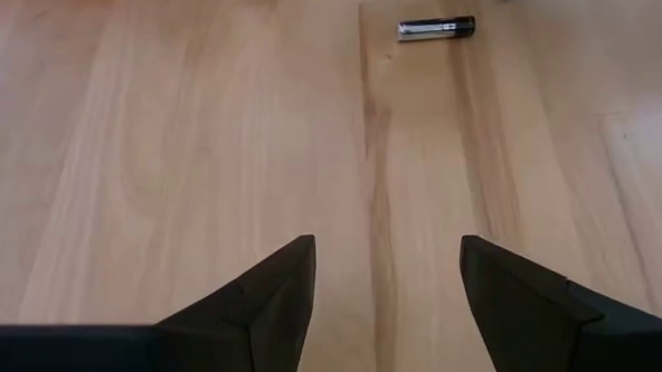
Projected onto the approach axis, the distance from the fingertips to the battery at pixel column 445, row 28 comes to 12 cm.
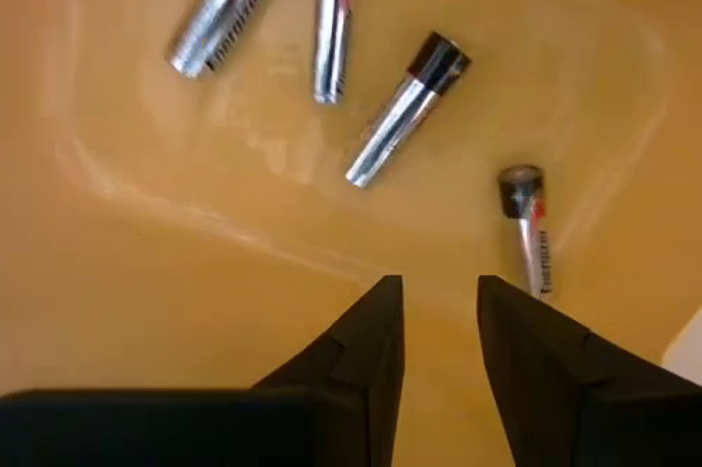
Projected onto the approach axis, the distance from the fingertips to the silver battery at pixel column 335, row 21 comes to 5 cm.
